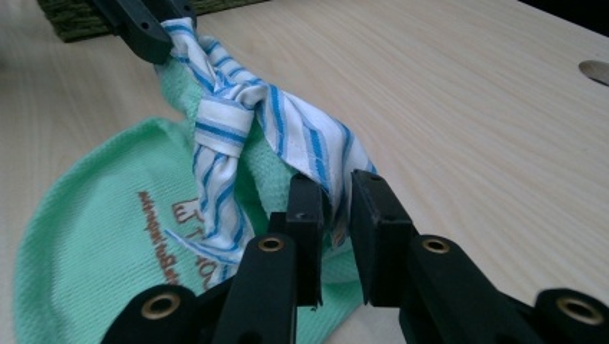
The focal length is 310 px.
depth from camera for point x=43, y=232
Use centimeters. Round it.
17 cm

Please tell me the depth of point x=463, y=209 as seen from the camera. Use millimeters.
194 mm

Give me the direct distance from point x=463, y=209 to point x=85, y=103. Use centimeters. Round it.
28 cm

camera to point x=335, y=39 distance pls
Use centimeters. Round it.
32 cm

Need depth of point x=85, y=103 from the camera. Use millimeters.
242 mm

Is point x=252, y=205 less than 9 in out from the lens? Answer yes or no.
yes

